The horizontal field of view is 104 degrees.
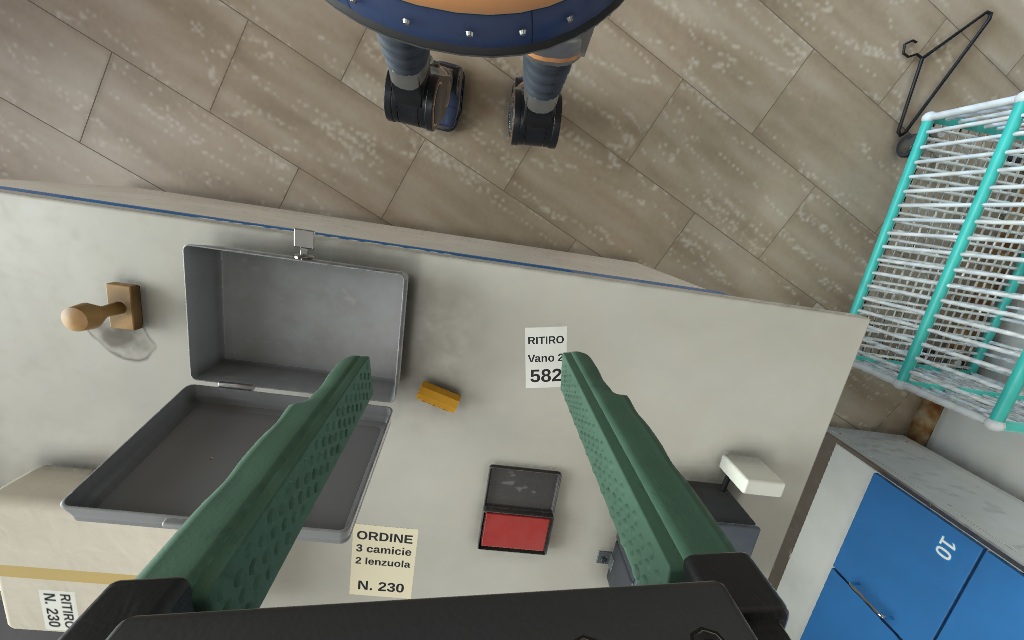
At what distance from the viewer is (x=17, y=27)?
1185 mm

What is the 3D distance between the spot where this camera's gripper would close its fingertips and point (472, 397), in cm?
42.3

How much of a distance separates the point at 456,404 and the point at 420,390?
5.2cm

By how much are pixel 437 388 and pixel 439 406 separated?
0.025 meters

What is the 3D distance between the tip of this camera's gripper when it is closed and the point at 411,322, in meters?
0.397

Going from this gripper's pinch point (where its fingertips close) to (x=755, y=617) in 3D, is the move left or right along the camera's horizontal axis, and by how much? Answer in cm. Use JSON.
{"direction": "right", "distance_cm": 5.6}

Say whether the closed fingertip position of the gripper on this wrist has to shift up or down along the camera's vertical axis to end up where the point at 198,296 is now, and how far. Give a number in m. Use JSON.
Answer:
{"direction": "up", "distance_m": 0.050}

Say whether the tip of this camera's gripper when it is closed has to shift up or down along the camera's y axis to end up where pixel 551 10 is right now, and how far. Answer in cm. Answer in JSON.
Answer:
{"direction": "up", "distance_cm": 29.0}

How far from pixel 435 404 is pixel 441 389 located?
0.071 ft

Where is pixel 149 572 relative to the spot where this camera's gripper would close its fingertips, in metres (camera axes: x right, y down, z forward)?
(-0.044, 0.021, -0.097)

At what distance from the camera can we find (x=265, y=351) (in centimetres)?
54.3

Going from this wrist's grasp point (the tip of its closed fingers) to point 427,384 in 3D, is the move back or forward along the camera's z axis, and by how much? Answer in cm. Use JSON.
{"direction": "forward", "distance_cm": 38.6}

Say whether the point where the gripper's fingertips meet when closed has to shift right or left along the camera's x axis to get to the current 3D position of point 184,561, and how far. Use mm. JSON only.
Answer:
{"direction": "left", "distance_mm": 39}

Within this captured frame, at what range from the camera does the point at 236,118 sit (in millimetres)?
1272

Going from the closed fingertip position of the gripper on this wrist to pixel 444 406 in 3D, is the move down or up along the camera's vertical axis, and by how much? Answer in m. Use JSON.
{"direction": "down", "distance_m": 0.097}

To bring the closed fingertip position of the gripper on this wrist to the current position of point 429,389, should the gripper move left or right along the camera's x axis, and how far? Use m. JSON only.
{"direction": "left", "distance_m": 0.094}

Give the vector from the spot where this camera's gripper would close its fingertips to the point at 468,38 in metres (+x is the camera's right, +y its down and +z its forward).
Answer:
(-0.022, -0.282, 0.207)

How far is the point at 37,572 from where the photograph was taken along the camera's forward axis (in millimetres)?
532

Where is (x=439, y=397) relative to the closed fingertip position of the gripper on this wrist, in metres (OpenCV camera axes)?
(-0.080, 0.084, 0.383)

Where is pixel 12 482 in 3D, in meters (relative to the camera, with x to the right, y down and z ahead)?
(-0.658, 0.214, 0.532)
